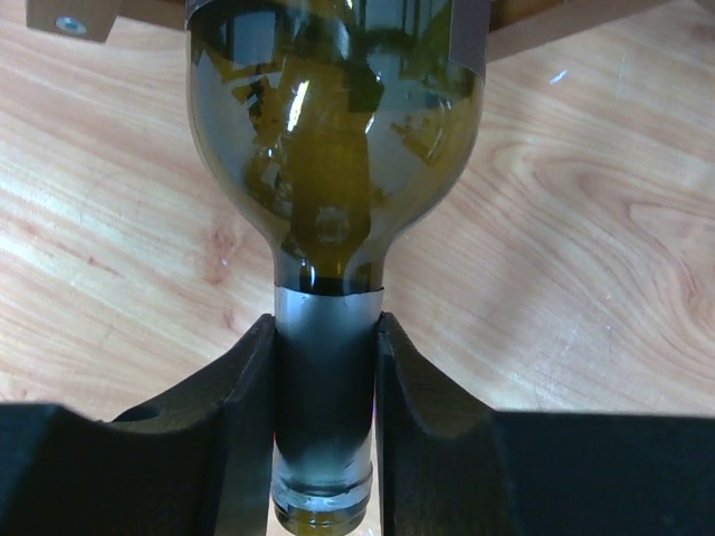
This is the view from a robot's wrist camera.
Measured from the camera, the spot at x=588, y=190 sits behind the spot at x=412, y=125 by 86mm.
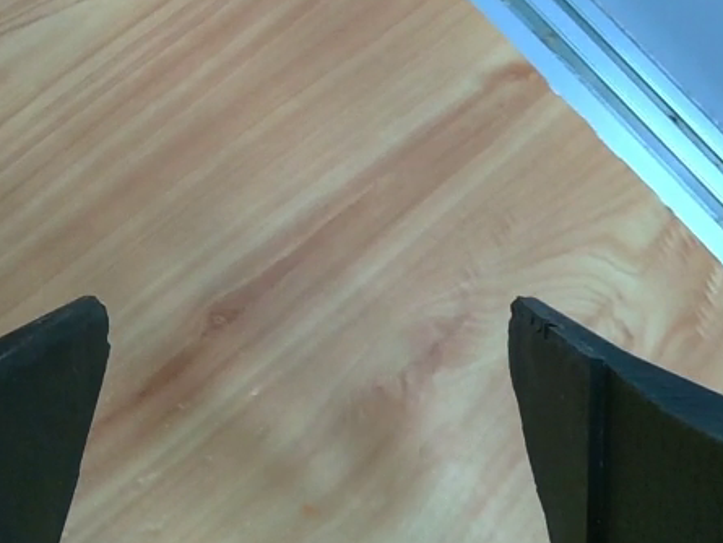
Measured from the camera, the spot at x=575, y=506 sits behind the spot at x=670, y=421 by 29mm.
